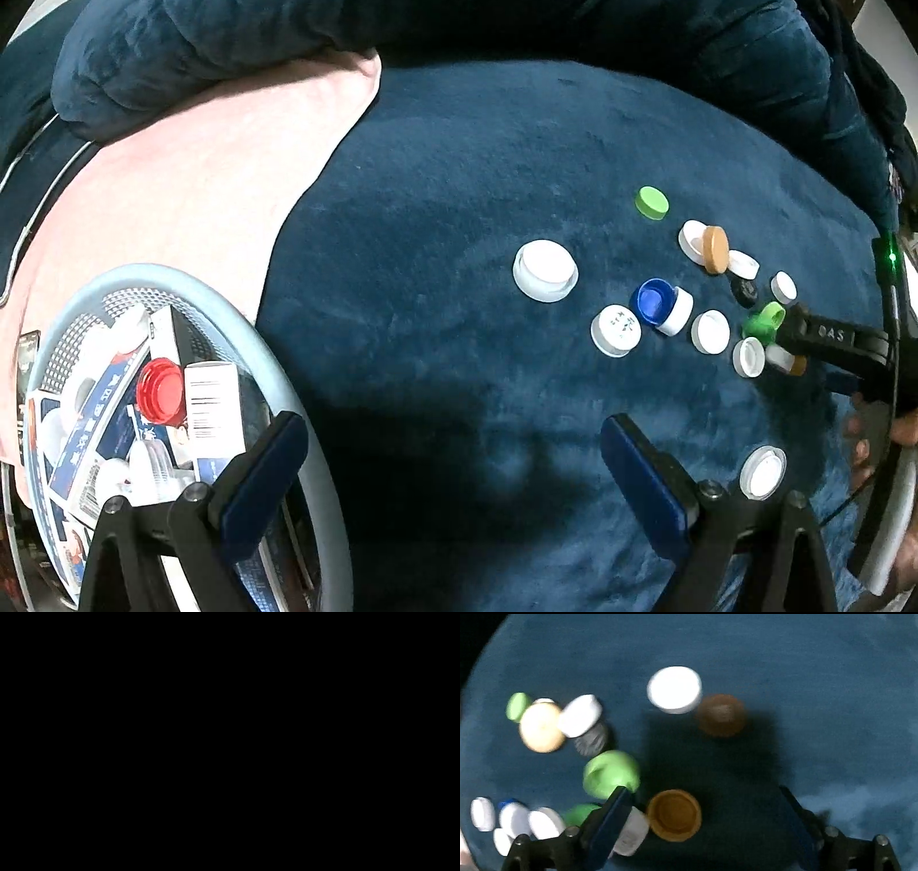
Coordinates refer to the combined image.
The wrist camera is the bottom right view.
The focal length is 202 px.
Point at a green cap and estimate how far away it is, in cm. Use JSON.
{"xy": [611, 775], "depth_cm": 12.3}
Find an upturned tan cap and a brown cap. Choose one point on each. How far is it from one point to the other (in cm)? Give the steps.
Upturned tan cap: at (675, 818), depth ≈ 12.4 cm
Brown cap: at (720, 715), depth ≈ 13.1 cm
Difference across the image ≈ 7.4 cm
Depth difference = 13.1 − 12.4 = 0.7 cm
Straight-line distance = √(difference across the image² + depth difference²) = √(7.4² + 0.7²) = 7.4 cm
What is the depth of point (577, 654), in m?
0.15
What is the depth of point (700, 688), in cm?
14.4
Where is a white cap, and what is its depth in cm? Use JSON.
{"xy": [675, 689], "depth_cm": 13.2}
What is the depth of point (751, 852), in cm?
12.2
